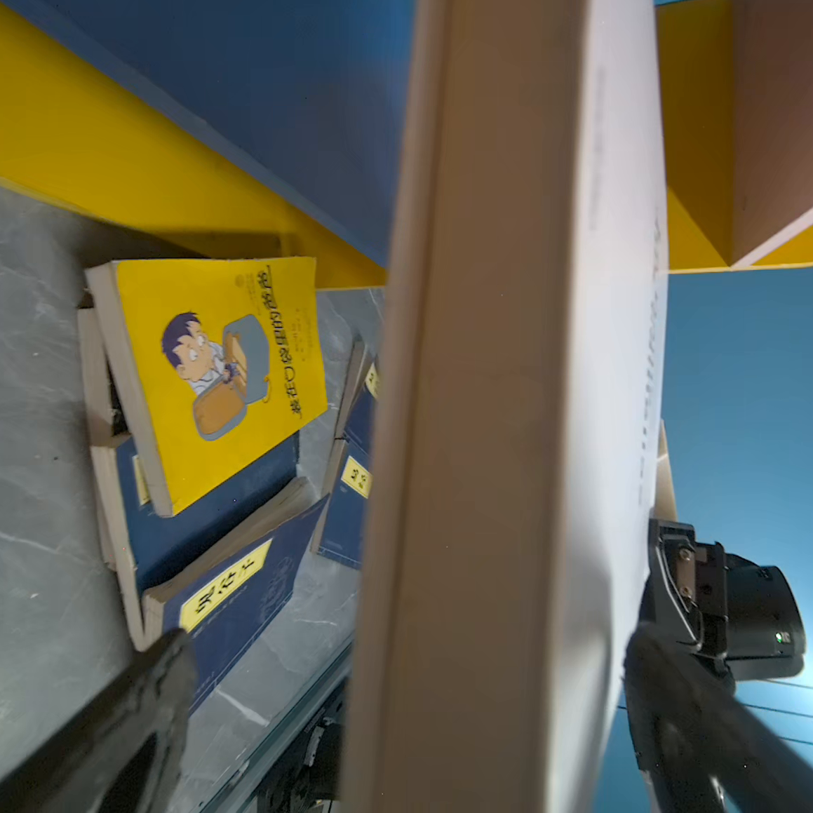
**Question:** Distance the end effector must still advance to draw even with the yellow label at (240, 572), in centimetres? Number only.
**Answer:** 20.9

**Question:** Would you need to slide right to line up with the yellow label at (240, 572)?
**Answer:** No.

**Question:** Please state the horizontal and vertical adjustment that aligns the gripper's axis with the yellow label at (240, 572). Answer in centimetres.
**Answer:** left: 13.1 and down: 20.0

